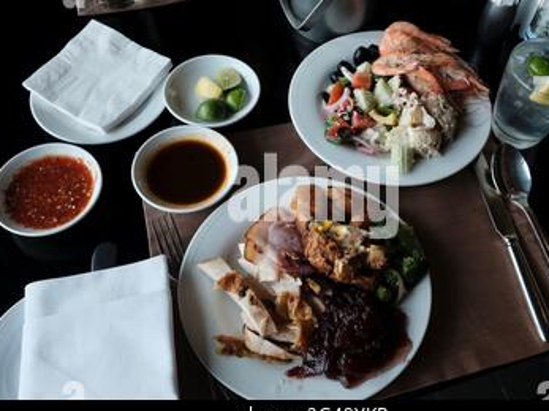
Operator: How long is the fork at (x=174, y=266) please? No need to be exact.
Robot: around 8 inches
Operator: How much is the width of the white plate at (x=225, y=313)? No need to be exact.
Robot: around 9 inches
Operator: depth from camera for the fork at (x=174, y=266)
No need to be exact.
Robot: around 27 inches
